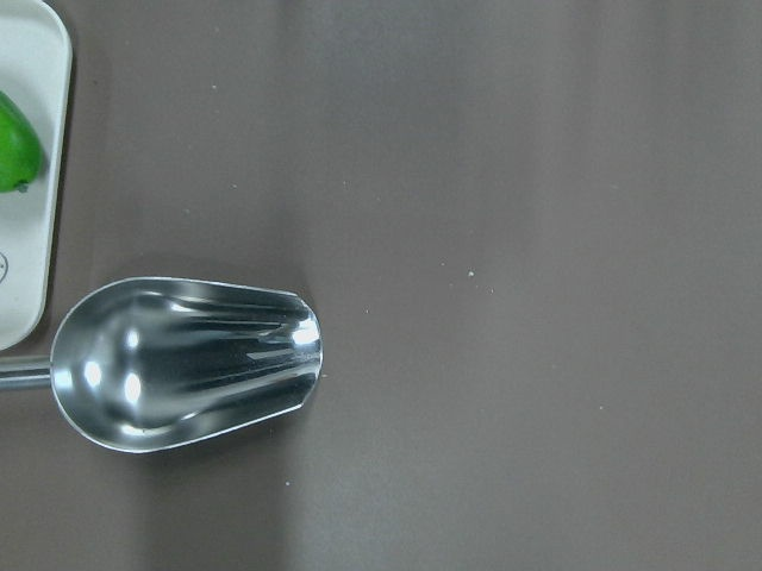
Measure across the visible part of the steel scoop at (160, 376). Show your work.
Physical size ~ 10.0 cm
Endpoints: (160, 277), (160, 449)
Size in the image = 449 - 277 = 172 px
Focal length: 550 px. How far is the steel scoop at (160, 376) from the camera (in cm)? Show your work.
Distance from the camera = focal length * physical size / size in the image = 550 * 10.0 / 172 = 32.0 cm
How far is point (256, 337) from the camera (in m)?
0.342
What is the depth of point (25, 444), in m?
0.344
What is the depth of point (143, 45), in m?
0.351
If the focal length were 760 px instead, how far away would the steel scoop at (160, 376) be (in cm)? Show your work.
Distance from the camera = focal length * physical size / size in the image = 760 * 10.0 / 172 = 44.2 cm
